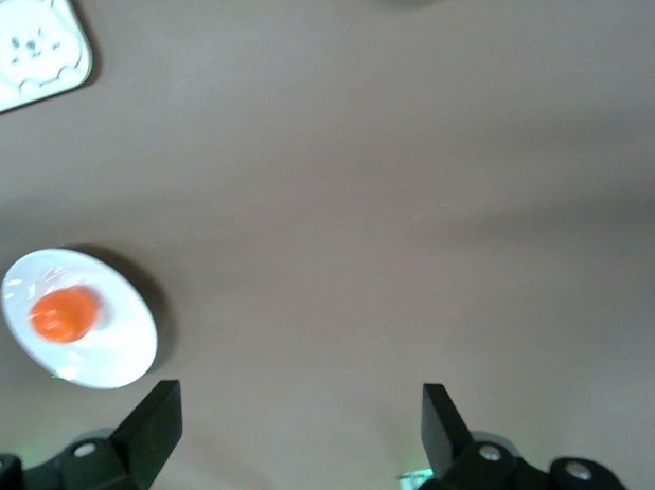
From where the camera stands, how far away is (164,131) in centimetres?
47.4

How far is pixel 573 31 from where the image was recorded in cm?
37.1

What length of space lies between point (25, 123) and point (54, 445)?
0.57 meters

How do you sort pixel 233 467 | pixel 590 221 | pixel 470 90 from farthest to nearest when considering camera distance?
pixel 233 467 > pixel 590 221 > pixel 470 90

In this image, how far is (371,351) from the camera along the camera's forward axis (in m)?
0.55

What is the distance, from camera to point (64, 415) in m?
0.70

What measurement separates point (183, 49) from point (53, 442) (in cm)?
72.0

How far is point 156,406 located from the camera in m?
0.13

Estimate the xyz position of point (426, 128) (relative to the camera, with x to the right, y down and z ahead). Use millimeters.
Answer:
(103, -122, 425)

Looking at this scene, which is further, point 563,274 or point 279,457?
point 279,457

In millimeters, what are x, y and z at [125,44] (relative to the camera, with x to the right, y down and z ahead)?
(-219, -218, 444)

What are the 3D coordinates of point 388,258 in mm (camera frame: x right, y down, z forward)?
(73, 16, 489)

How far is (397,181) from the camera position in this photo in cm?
45.2

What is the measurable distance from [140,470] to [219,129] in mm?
401

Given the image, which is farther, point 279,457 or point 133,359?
point 279,457

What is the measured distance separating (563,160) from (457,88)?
0.435 feet

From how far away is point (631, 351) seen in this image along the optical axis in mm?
483

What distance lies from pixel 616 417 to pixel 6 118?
2.803ft

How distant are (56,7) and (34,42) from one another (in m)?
0.05

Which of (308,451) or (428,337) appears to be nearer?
(428,337)

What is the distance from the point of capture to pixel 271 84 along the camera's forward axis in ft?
1.43

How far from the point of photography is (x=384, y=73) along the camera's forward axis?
0.41 m

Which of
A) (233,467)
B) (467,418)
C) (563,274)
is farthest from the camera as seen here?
(233,467)
